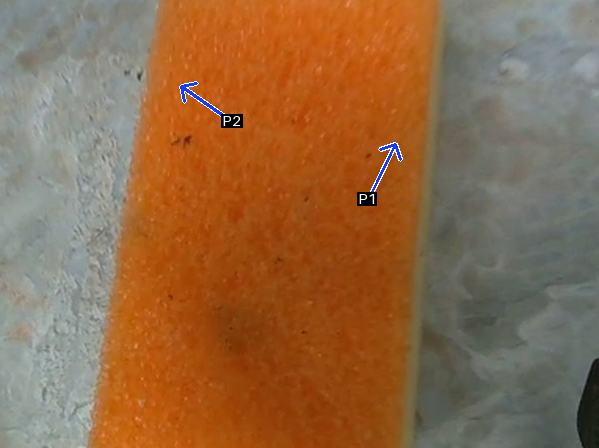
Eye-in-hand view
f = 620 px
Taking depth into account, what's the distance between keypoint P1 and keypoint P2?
Approximately 0.052 meters

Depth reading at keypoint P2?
Approximately 0.141 meters

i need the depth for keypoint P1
Approximately 0.127 meters

